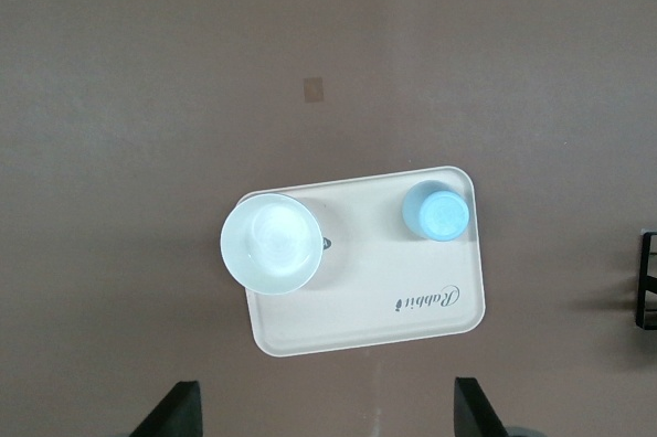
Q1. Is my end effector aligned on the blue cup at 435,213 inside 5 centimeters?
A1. No.

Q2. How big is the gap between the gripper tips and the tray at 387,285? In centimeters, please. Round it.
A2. ~40 centimeters.

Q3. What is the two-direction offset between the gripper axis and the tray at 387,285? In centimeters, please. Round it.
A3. 5 centimeters right, 5 centimeters down.

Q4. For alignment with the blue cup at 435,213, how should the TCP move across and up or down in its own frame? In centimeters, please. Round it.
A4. 9 centimeters right, 5 centimeters up.

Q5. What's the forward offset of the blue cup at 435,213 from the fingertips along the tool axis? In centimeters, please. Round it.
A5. ~30 centimeters.

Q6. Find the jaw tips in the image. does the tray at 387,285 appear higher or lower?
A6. Higher.

